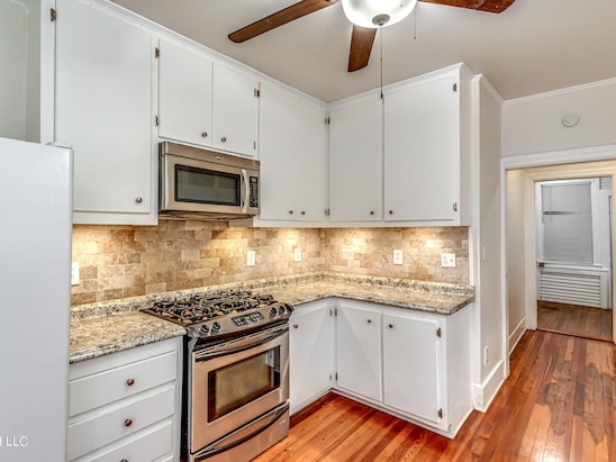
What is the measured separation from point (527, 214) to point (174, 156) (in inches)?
180

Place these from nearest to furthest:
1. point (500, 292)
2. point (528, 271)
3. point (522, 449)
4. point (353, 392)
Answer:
point (522, 449)
point (353, 392)
point (500, 292)
point (528, 271)

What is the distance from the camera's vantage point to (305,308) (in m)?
2.54

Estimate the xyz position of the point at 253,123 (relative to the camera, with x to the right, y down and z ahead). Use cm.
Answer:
(-39, -78, 249)

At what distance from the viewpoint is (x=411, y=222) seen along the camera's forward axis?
2.70m

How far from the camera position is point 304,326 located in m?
2.53

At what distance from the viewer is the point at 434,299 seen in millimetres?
2548

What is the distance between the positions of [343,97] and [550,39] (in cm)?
146

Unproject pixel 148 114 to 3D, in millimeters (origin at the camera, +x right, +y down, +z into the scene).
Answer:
(-884, -649, 1900)

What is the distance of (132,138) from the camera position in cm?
183

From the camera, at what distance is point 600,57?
7.80 feet

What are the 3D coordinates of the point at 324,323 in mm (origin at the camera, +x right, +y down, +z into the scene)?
(124, 717, 2718)

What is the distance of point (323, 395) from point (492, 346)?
149 cm

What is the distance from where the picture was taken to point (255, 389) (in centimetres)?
206

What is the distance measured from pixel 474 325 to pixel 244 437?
185 cm

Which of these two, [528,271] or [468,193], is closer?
[468,193]

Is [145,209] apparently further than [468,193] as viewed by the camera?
No

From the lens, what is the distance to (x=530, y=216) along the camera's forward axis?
4.71 m

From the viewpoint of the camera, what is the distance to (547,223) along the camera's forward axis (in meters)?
6.31

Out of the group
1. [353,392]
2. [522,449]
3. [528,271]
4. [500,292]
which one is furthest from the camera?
[528,271]

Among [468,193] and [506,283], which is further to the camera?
[506,283]

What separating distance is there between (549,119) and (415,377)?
237 cm

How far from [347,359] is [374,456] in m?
0.72
